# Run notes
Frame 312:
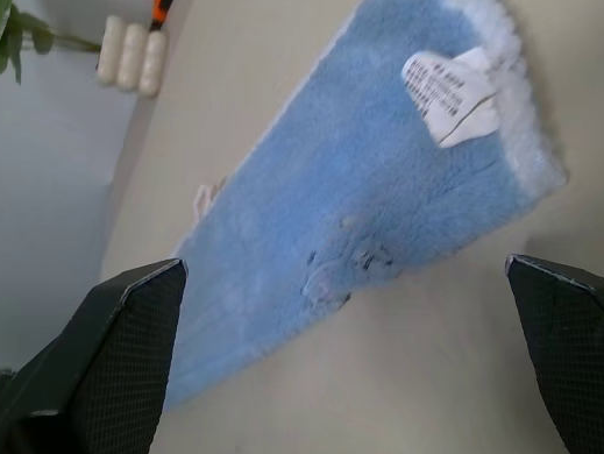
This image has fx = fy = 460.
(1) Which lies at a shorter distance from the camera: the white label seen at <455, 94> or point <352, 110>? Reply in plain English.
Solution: Between the white label seen at <455, 94> and point <352, 110>, the one that comes first in depth is the white label seen at <455, 94>.
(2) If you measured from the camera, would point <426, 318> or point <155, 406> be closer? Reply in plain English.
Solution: Of the two, point <426, 318> and point <155, 406>, the one nearest the camera is point <155, 406>.
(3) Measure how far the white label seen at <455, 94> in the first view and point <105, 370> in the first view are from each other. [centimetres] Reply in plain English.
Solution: distance from the white label seen at <455, 94> in the first view to point <105, 370> in the first view is roughly 10.9 cm
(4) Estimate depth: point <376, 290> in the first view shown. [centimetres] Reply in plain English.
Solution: In camera coordinates, point <376, 290> in the first view shown has a depth of 15.4 cm.
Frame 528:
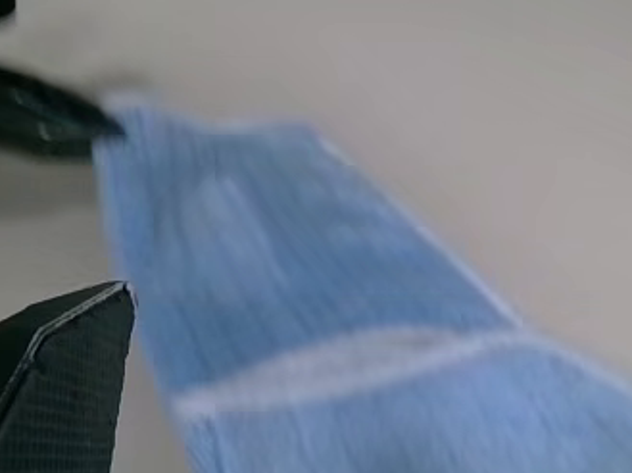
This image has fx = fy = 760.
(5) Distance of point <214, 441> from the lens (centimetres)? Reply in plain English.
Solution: Along the camera's viewing axis, point <214, 441> is 21.9 cm out.
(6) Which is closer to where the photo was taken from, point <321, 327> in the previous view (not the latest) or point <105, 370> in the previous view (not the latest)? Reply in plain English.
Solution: Of point <321, 327> in the previous view (not the latest) and point <105, 370> in the previous view (not the latest), nearest the camera position is point <105, 370> in the previous view (not the latest).
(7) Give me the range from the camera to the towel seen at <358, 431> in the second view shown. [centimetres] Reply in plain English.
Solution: The camera is separated from the towel seen at <358, 431> in the second view shown by 21.5 cm.
